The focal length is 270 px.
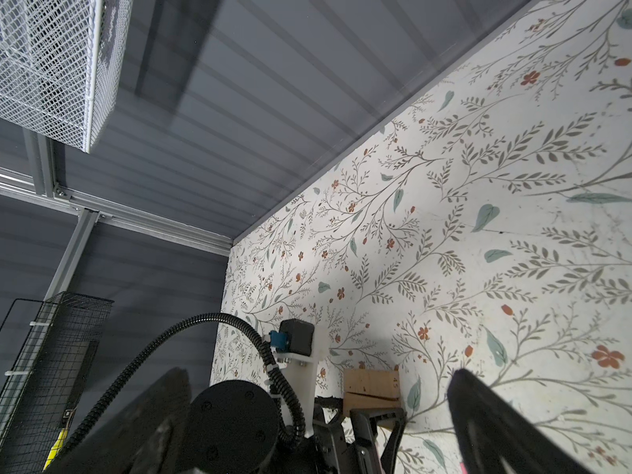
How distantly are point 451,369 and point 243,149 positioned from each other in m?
0.49

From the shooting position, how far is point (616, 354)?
181mm

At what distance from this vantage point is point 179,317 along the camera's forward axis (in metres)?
0.78

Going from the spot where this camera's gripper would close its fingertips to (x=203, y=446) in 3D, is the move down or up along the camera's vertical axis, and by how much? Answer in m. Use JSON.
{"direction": "down", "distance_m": 0.062}

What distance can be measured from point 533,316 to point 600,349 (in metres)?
0.04

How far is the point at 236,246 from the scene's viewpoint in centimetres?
82.7

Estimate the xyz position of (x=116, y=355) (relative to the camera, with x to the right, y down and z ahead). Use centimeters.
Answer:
(-49.3, 27.4, 66.9)

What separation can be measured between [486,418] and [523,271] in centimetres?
21.1

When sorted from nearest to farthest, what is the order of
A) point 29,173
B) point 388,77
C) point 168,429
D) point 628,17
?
point 168,429 < point 628,17 < point 388,77 < point 29,173

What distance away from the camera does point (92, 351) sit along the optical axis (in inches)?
20.79

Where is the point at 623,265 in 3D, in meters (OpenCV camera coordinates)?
(0.221, 0.019, 0.188)

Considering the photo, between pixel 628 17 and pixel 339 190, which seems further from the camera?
pixel 339 190

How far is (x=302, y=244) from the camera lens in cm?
53.4

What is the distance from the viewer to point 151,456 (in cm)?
7.9

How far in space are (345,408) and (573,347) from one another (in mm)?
238

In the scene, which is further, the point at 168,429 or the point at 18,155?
the point at 18,155

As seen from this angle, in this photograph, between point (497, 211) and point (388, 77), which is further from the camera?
point (388, 77)

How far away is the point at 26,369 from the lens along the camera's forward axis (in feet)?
1.79

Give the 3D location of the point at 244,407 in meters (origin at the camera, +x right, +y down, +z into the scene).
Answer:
(-0.047, 0.104, 0.177)

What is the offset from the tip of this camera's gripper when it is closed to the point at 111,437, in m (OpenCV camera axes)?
(-0.049, -0.004, -0.031)

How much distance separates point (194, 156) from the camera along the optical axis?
1.856ft

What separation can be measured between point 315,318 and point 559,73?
1.346ft

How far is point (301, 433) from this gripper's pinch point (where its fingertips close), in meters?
0.15

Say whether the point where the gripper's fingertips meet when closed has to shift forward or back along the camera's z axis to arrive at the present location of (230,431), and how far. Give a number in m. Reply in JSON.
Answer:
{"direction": "forward", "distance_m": 0.067}

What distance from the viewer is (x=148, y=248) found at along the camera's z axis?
0.78m

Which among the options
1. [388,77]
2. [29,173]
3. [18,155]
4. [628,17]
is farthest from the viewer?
[29,173]

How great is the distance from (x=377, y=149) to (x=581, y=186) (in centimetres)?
26.4
